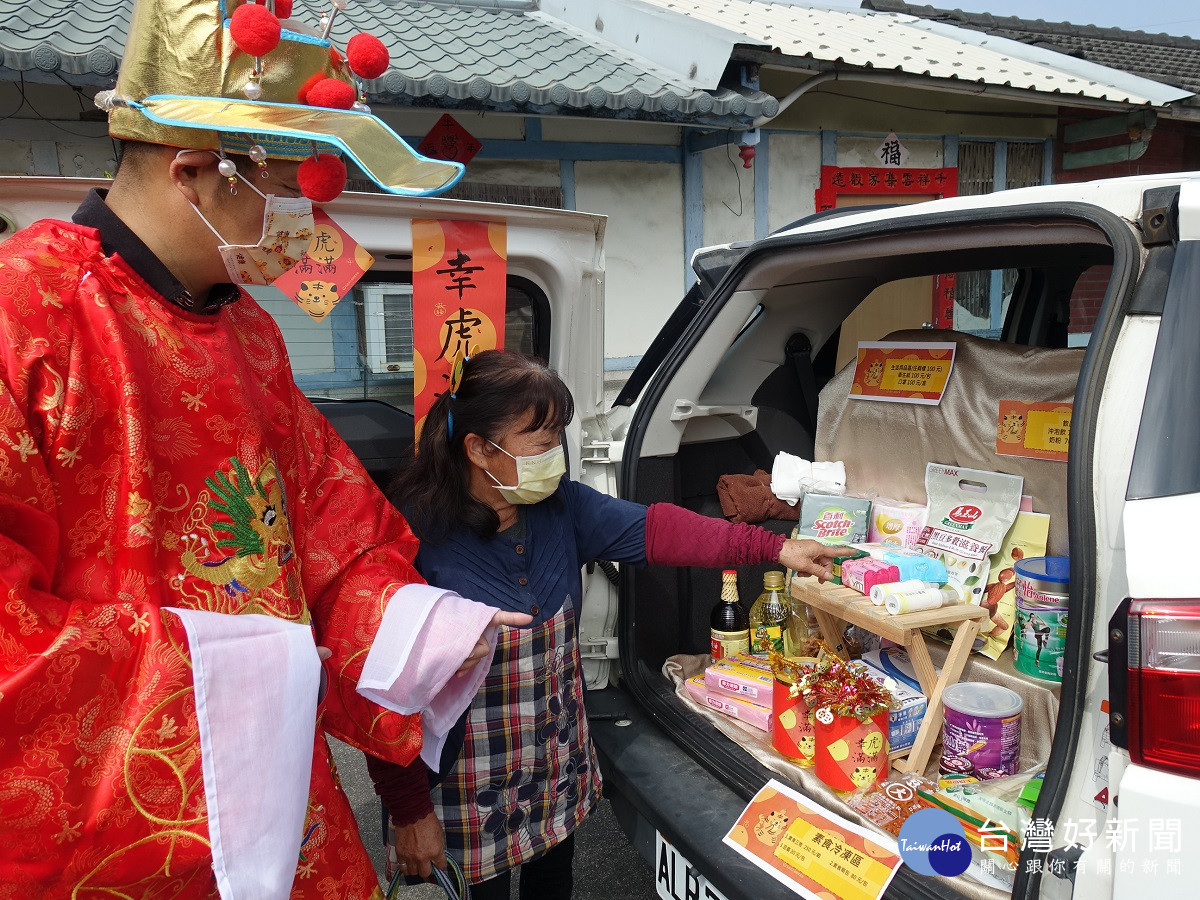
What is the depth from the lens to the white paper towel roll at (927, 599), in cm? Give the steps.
Opposite edges: (884, 605), (959, 595)
Real size across the line of sight ~ 19.4 cm
Apparent size = sqrt((959 - 884)**2 + (605 - 595)**2) = 76 px
Focal length ~ 880 px
Depth = focal length * real size / apparent size = 880 * 19.4 / 76 = 224.6 cm
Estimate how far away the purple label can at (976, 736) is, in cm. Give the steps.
Opposite edges: (981, 682), (981, 780)
Real size across the line of sight ~ 22.4 cm
Apparent size = 780 - 682 = 98 px
Depth = focal length * real size / apparent size = 880 * 22.4 / 98 = 201.1 cm
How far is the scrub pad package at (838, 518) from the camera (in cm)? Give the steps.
Opposite edges: (799, 518), (868, 518)
Real size across the line of sight ~ 22.1 cm
Apparent size = 868 - 799 = 69 px
Depth = focal length * real size / apparent size = 880 * 22.1 / 69 = 281.9 cm
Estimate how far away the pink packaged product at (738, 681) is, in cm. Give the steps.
Opposite edges: (704, 670), (772, 689)
Real size across the line of sight ~ 19.6 cm
Apparent size = sqrt((772 - 704)**2 + (689 - 670)**2) = 71 px
Depth = focal length * real size / apparent size = 880 * 19.6 / 71 = 242.9 cm
